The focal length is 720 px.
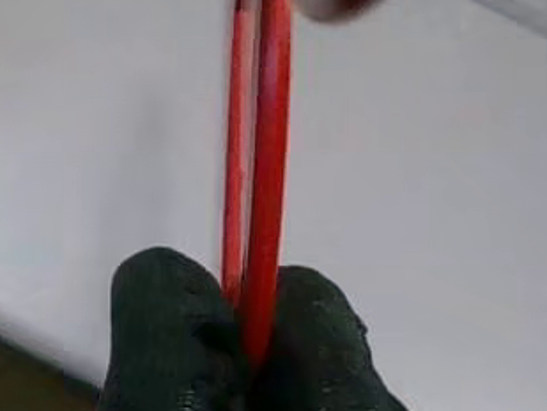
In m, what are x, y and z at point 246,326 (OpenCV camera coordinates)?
(-0.003, 0.013, 0.076)

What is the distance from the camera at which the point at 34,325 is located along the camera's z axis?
25.7 cm

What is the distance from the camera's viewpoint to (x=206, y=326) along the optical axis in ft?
0.237

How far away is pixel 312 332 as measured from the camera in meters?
0.076

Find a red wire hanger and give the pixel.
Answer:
[261, 169]

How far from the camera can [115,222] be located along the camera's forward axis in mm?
308

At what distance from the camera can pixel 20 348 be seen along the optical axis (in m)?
0.249

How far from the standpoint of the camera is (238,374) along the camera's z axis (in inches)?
2.73

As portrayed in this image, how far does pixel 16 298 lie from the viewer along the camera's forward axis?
26.2 cm

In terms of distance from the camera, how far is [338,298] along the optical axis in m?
0.085
